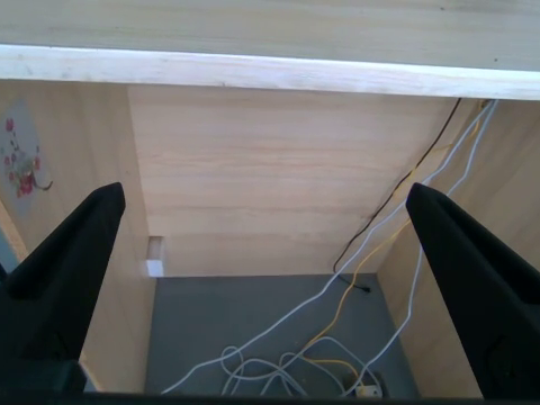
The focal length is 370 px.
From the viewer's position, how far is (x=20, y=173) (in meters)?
0.342

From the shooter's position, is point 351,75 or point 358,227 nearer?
point 351,75

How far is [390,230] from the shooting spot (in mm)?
1119

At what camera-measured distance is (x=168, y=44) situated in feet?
0.700

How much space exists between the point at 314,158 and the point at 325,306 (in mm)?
518

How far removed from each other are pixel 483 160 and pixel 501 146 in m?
0.050

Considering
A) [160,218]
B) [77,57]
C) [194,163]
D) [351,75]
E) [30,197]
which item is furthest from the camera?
[160,218]

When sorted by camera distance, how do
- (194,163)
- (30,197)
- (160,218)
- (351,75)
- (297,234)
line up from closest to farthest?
(351,75) < (30,197) < (194,163) < (160,218) < (297,234)

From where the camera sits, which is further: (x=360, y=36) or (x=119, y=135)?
(x=119, y=135)

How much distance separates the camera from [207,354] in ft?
3.346

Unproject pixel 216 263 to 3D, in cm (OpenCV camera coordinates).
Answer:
(-16.9, 19.0, 112.9)

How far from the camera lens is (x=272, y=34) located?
232mm

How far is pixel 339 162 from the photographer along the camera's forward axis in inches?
35.65

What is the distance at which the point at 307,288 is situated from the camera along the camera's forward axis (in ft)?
3.905

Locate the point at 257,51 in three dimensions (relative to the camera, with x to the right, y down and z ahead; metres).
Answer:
(-0.009, -0.087, 0.218)

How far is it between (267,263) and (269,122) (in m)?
0.521

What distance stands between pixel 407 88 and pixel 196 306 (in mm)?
985

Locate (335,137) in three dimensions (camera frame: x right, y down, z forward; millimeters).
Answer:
(141, -141, 850)

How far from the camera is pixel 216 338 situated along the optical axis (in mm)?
1051

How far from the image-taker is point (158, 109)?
72.5 cm

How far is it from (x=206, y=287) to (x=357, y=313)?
0.473 meters

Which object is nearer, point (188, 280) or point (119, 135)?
point (119, 135)

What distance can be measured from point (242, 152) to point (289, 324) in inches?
22.30
